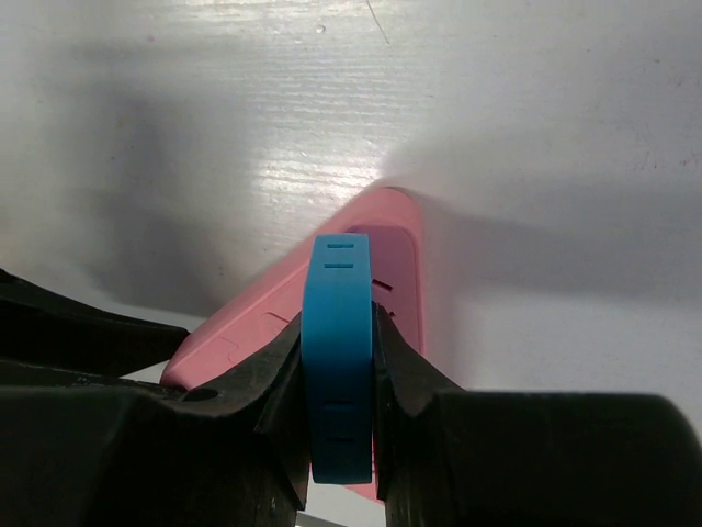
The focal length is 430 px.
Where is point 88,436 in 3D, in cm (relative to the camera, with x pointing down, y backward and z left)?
(1.3, -3.2, 2.0)

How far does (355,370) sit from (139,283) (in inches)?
7.14

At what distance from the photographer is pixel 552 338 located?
17.6 cm

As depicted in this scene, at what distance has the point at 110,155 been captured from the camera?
19.5 cm

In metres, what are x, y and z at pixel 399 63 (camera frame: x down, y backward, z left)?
(-0.067, -0.145, -0.014)

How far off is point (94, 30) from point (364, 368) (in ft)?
0.575

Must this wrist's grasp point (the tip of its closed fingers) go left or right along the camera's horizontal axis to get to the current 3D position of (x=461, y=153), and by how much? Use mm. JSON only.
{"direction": "right", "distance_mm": 41}

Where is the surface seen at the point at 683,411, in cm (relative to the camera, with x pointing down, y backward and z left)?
(6.1, -17.4, -13.3)

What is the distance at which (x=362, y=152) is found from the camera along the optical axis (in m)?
0.162

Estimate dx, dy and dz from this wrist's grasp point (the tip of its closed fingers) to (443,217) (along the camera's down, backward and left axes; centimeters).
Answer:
(-3.5, -1.6, -3.7)

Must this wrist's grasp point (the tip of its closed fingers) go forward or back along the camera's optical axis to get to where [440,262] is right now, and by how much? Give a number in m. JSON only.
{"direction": "forward", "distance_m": 0.025}

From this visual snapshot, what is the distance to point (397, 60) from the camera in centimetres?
14.4

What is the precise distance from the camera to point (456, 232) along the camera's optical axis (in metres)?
0.166

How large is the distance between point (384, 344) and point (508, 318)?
9.2 cm

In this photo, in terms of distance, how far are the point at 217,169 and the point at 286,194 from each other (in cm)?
3.3

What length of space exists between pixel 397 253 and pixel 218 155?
0.295ft

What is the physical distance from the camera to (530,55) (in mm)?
133

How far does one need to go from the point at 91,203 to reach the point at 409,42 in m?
0.171

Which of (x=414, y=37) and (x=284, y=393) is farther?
(x=414, y=37)

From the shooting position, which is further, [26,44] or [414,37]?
[26,44]

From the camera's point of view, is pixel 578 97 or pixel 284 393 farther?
pixel 578 97

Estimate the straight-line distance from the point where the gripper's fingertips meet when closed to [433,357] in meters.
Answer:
0.066

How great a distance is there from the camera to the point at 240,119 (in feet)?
0.557

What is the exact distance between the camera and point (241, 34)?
0.155 meters

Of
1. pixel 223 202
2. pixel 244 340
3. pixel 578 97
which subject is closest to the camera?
pixel 578 97

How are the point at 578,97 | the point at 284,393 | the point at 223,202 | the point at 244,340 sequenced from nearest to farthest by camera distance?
the point at 284,393
the point at 578,97
the point at 244,340
the point at 223,202

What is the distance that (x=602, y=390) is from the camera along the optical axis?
180 mm
